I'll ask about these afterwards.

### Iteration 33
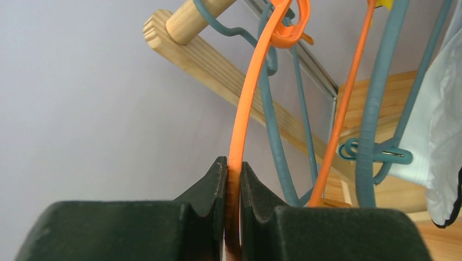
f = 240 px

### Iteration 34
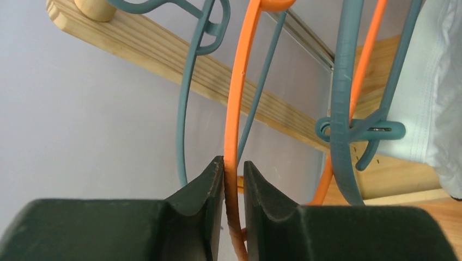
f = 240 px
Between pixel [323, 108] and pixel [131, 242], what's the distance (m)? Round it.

0.69 m

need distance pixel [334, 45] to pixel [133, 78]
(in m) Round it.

0.54 m

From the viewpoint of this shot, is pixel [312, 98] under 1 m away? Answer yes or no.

yes

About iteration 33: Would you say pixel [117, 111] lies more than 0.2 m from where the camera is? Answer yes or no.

yes

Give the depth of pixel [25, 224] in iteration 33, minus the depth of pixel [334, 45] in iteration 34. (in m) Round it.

-0.39 m

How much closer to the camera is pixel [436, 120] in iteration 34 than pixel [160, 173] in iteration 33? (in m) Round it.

0.20 m

